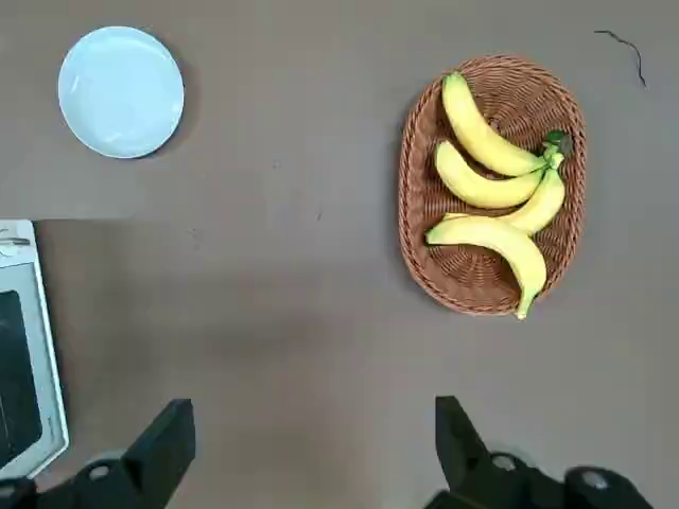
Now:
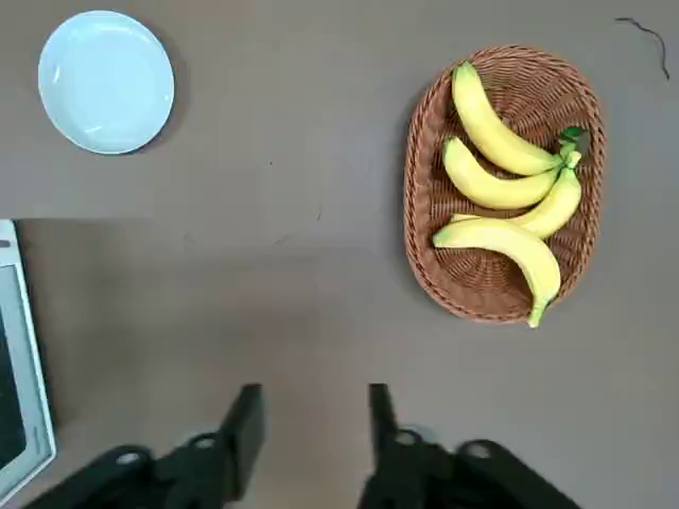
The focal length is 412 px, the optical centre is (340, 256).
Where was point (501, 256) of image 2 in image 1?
[490, 251]
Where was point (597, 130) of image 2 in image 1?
[578, 134]
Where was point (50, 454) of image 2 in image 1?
[63, 443]
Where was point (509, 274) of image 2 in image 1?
[499, 269]
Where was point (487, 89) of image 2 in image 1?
[476, 96]
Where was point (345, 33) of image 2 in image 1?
[343, 45]
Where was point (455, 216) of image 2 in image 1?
[447, 215]
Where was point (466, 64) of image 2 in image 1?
[455, 73]
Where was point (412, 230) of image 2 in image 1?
[406, 228]
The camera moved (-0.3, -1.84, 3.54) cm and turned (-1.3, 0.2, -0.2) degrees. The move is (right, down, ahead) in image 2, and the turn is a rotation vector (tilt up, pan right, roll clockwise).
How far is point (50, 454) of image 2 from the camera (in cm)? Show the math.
Match in image 1: (63, 443)
Lens distortion: small
Without the rotation = (63, 443) rotated by (1.3, -0.2, 0.2) degrees = (63, 431)
Parallax in y = 431 − 454 = -23 px
Pixels from centre = 431 − 256 = 175 px
Depth = (focal length × move down − pixels from centre × move ahead) ÷ parallax = (412 × (-1.84) − 175 × 3.54) ÷ (-23) = (-758.08 − 619.5) ÷ (-23) = -1377.58 ÷ (-23) = 59.9 cm
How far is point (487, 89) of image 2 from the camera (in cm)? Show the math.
Match in image 1: (476, 96)
Lens distortion: small
Without the rotation = (476, 96) rotated by (1.3, -0.2, 0.2) degrees = (476, 86)
Parallax in x = 476 − 487 = -11 px
Pixels from centre = 476 − 340 = 136 px
Depth = (focal length × move right − pixels from centre × move ahead) ÷ parallax = (412 × (-0.3) − 136 × 3.54) ÷ (-11) = (-123.6 − 481.44) ÷ (-11) = -605.04 ÷ (-11) = 55.0 cm
